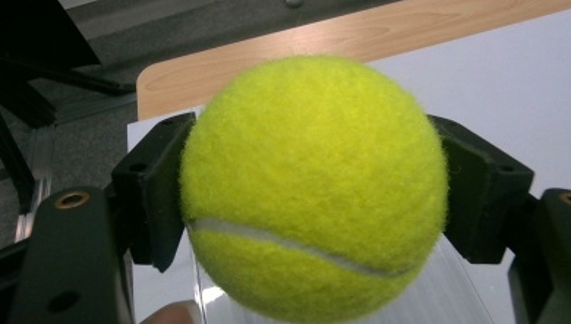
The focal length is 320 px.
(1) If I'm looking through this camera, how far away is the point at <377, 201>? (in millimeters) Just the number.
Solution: 66
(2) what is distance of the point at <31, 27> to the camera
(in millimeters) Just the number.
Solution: 943
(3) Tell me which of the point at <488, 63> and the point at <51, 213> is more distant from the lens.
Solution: point at <488, 63>
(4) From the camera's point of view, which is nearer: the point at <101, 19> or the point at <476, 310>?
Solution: point at <476, 310>
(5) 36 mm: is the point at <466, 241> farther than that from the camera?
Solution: yes
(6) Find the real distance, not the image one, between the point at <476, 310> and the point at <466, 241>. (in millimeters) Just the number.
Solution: 146
